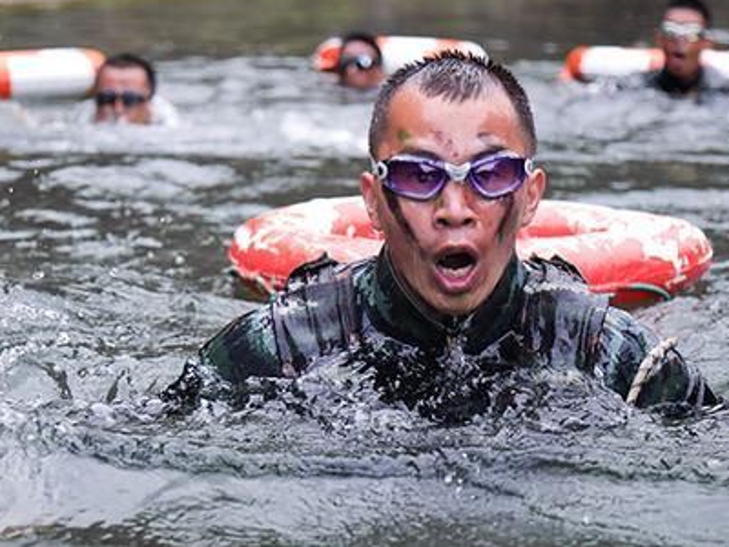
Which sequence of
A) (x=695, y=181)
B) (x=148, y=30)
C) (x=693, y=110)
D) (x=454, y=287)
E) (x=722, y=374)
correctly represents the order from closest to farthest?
(x=454, y=287), (x=722, y=374), (x=695, y=181), (x=693, y=110), (x=148, y=30)

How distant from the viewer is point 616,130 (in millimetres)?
10819

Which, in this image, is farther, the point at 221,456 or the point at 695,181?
the point at 695,181

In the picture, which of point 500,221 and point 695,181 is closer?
point 500,221

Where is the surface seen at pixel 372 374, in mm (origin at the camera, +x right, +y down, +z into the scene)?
(20, 246, 3764)

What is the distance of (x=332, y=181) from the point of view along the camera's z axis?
8.89m

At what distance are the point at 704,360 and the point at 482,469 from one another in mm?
1886

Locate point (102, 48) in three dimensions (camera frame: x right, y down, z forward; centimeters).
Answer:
(-259, -223, 1537)

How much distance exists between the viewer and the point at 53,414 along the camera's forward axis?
401cm

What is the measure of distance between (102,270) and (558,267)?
3096 mm

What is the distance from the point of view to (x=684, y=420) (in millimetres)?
3755

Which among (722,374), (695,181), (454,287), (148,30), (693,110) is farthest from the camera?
(148,30)

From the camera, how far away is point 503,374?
12.1 feet

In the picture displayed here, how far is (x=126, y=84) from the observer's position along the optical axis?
10231 mm

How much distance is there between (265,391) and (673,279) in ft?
8.40

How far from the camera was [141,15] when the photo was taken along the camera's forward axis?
1892 cm

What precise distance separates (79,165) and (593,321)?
233 inches

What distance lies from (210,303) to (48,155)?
12.0ft

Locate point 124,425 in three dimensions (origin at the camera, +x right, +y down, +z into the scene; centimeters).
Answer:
(-60, 38, 389)

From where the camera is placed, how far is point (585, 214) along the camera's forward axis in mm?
6289

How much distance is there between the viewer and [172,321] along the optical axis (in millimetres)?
5848

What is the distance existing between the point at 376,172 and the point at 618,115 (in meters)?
7.90

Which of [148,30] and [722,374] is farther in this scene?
[148,30]
